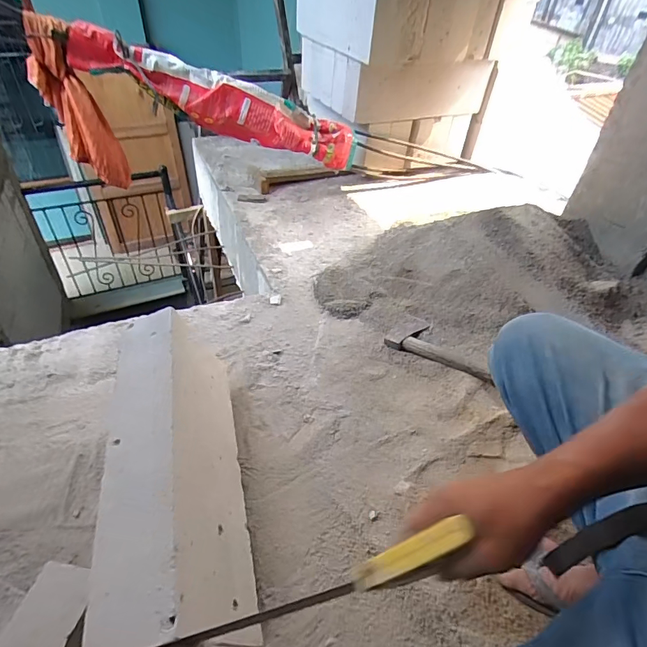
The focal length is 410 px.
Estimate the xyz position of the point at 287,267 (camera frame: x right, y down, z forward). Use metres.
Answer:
(-0.106, -0.164, 1.200)

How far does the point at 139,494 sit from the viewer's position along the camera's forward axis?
0.48m

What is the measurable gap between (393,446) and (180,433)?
1.349ft

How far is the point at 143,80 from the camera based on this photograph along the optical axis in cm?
117.6

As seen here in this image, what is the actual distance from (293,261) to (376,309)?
0.32 metres

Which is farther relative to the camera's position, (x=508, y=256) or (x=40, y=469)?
(x=508, y=256)

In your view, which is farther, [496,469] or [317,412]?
[317,412]

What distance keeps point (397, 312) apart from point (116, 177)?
0.99 meters

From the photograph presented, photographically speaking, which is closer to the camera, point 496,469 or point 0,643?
point 0,643

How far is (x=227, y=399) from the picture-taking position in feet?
2.55

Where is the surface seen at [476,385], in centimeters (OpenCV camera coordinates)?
(31.3, 12.6, 83.4)

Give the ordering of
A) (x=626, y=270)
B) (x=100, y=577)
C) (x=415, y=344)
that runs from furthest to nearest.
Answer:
(x=626, y=270) > (x=415, y=344) > (x=100, y=577)

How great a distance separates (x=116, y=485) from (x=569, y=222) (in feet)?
4.73

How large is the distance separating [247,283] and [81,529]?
99.1 centimetres

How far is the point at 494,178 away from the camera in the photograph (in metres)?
1.90

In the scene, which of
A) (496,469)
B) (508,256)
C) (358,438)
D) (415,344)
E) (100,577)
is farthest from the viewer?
(508,256)

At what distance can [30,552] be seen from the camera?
0.62 meters

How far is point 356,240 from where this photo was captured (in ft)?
4.37

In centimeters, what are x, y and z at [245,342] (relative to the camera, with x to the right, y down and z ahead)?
(-18.2, 4.6, 95.8)

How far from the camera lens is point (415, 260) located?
3.689 feet

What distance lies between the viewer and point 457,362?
890 millimetres

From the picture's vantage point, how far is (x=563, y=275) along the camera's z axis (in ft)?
3.38

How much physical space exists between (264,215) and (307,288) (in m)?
0.43
